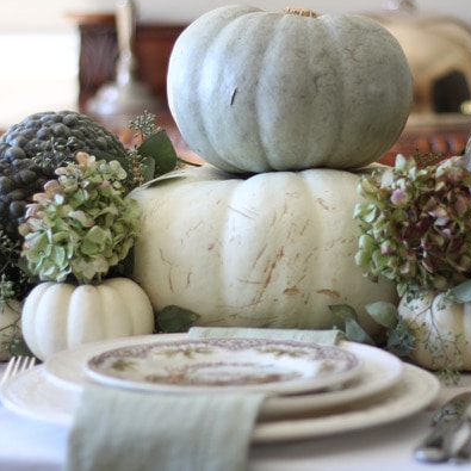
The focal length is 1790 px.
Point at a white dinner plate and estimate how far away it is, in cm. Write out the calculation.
Position in the image: (320, 425)
Edge pixels: (1, 400), (427, 407)
Span in pixels = sqrt((427 - 1)^2 + (407 - 400)^2) = 426 px
Actual span: about 28.4 cm
Depth = focal length * actual span / span in pixels = 1790 * 28.4 / 426 = 119.3 cm
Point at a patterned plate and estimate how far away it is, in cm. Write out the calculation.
Position in the image: (225, 365)
Edge pixels: (85, 370), (359, 365)
Span in pixels = sqrt((359 - 85)^2 + (370 - 365)^2) = 274 px
Actual span: about 18.7 cm
Depth = focal length * actual span / span in pixels = 1790 * 18.7 / 274 = 122.2 cm
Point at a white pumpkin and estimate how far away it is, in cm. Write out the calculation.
Position in the image: (255, 248)
Edge pixels: (138, 236), (394, 286)
Span in pixels = sqrt((394 - 138)^2 + (286 - 236)^2) = 261 px
Actual span: about 20.3 cm
Depth = focal length * actual span / span in pixels = 1790 * 20.3 / 261 = 139.2 cm
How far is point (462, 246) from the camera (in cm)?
134.0
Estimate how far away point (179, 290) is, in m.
1.405
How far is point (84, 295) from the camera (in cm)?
135.7
